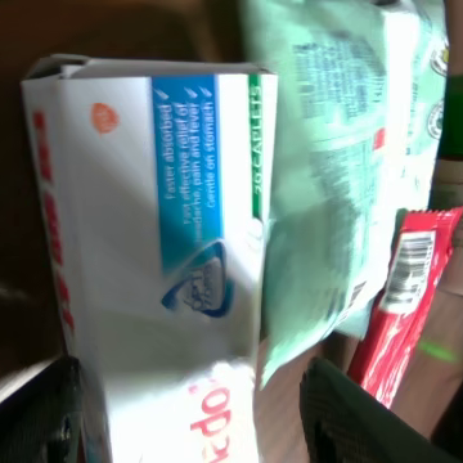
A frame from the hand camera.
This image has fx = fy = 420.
Right or left: which direction should I push the box seen at (151,129) to close its gap with the photo's centre line?
[a] right [b] left
a
Would the horizontal pixel coordinate of the centre be smaller than that of the box seen at (151,129)?
[a] yes [b] no
b
